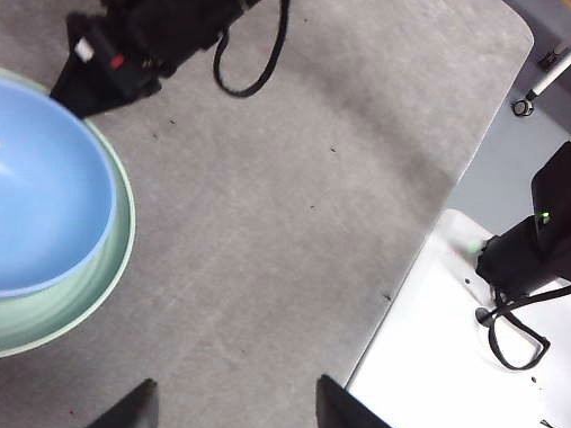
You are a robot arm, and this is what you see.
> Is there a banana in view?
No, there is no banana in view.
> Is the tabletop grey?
Yes, it's grey.
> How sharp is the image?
Slightly soft and grainy
> Quick sanity check: is the plate @ (18, 326) closer than 30 cm to the end effector tips? Yes or no?
yes
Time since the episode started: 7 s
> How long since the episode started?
It has been 7 s since the episode started.
